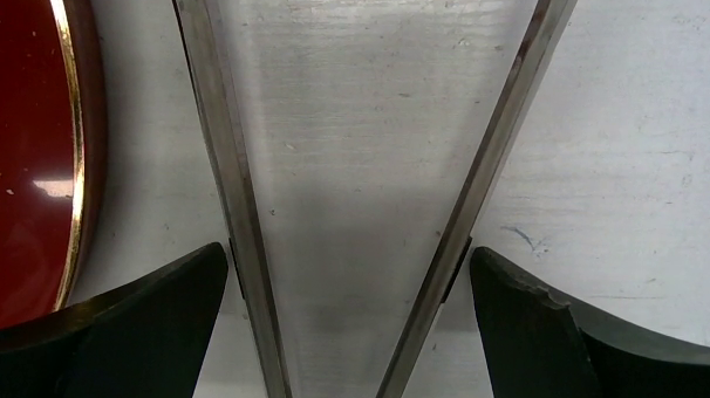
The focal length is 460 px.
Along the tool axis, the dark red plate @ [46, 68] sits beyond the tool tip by 1.3 inches.
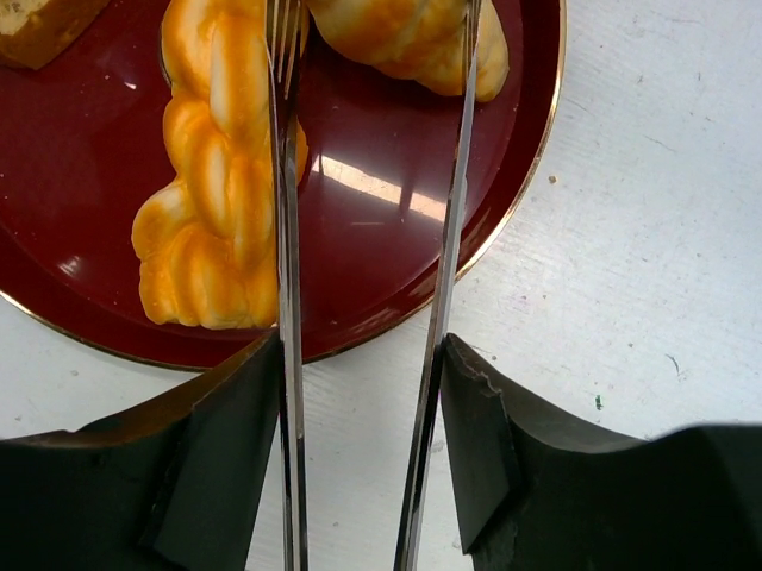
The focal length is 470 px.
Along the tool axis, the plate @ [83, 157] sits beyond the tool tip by 4.3 inches.
